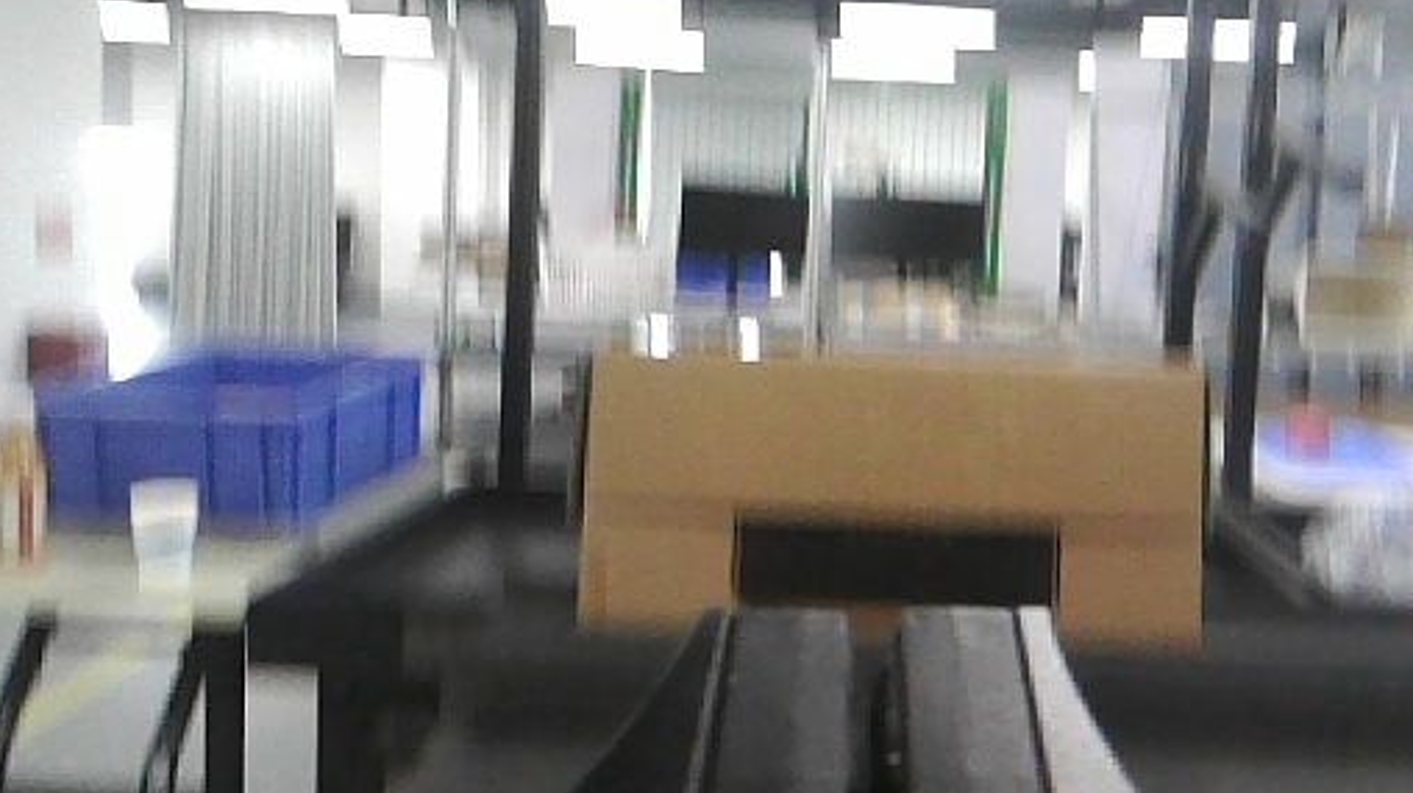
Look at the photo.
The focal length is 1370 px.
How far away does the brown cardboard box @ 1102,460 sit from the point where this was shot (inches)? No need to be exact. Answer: 40 in or so.
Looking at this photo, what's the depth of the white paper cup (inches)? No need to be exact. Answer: Approximately 62 in.
